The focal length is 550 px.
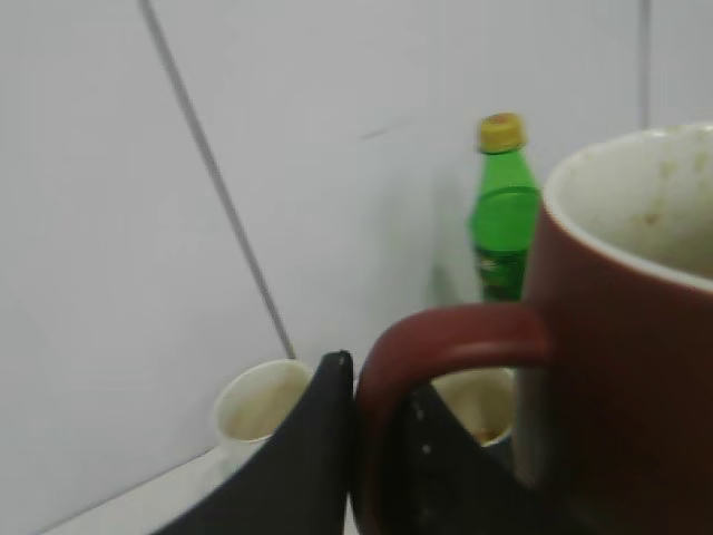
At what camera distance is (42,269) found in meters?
0.39

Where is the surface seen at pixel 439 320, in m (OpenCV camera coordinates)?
(0.013, 0.012, 0.089)

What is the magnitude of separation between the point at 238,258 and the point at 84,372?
0.15 m

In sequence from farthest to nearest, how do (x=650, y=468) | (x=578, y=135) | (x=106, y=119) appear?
(x=578, y=135) > (x=106, y=119) > (x=650, y=468)

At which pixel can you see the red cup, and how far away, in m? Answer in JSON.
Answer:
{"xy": [624, 369], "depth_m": 0.069}

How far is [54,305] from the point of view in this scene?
40.4 cm

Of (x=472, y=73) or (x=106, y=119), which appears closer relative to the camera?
(x=106, y=119)

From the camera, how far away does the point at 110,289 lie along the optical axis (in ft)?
1.36

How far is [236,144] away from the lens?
406 millimetres

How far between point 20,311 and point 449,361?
0.41 m

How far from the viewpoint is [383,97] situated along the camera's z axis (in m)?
0.43

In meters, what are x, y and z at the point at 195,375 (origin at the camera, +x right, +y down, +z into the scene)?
(-0.137, 0.107, 0.467)

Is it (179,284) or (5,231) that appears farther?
(179,284)

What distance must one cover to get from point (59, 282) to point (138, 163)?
0.10 meters

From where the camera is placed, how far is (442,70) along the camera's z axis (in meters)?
0.44

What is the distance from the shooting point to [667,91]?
52.4 centimetres

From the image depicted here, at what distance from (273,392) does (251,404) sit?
0.02 metres

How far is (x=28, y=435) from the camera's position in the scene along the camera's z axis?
43.3 cm
